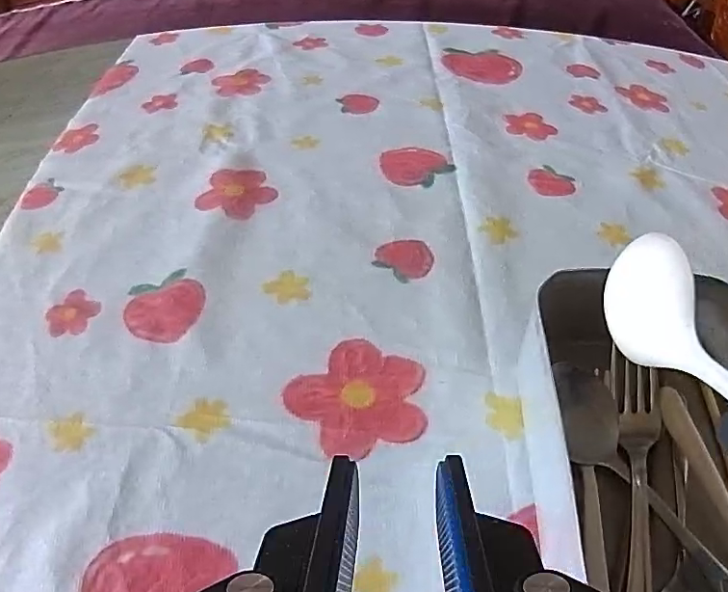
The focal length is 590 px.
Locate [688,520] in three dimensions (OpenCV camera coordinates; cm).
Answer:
(15.3, 10.5, 23.6)

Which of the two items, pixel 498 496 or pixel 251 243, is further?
pixel 251 243

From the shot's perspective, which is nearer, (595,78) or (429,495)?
(429,495)

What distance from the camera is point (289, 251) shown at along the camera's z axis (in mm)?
358

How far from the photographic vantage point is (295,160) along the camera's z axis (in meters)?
0.424

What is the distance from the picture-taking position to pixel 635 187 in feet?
1.340

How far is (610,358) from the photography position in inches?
11.46

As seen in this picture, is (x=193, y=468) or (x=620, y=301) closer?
(x=620, y=301)

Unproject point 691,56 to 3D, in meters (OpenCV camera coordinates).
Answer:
(0.400, -0.304, 0.611)

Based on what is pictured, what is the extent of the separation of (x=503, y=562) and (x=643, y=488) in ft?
0.604

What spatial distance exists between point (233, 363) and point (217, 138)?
0.731 feet

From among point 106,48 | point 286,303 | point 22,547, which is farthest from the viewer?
point 106,48

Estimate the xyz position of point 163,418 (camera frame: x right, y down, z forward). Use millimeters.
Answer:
(-100, 60, 278)

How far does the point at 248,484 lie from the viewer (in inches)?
10.04

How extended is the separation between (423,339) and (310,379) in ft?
0.208

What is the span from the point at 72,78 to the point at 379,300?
1.506ft

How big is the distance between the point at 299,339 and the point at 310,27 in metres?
0.433

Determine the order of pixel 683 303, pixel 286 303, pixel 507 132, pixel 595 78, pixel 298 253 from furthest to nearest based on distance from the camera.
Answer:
pixel 595 78 > pixel 507 132 > pixel 298 253 > pixel 286 303 > pixel 683 303

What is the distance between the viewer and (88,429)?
10.74 inches

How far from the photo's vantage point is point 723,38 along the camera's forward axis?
90.9cm

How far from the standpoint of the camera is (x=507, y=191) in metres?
0.400

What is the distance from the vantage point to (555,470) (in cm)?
21.0

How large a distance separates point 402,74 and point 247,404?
36.0 centimetres
